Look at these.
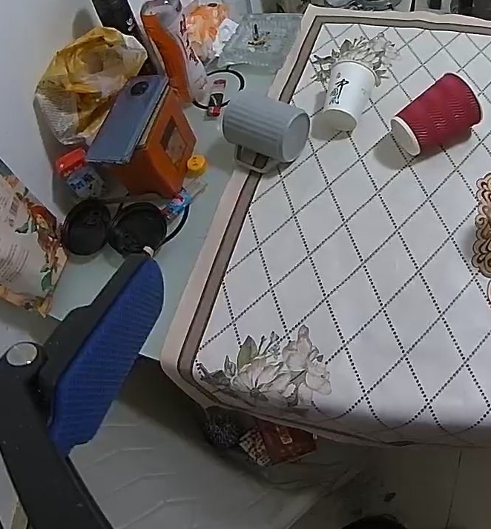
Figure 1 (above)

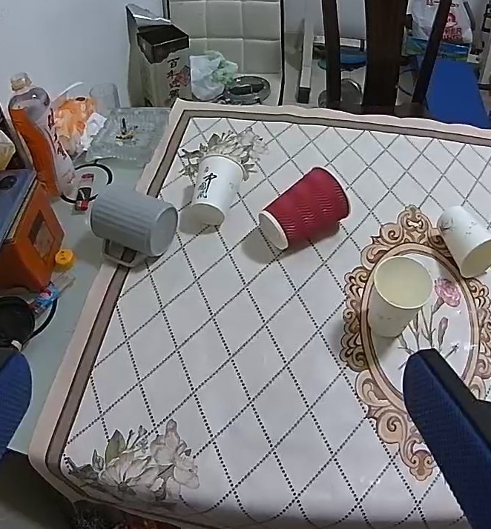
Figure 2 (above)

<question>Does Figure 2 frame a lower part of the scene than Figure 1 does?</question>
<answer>no</answer>
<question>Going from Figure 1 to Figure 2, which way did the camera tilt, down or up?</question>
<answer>up</answer>
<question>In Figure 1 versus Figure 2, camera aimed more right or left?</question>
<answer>left</answer>
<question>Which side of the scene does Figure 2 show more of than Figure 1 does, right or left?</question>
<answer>right</answer>
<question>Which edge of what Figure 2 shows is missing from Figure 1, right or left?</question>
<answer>right</answer>
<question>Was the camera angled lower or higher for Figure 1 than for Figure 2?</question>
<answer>lower</answer>
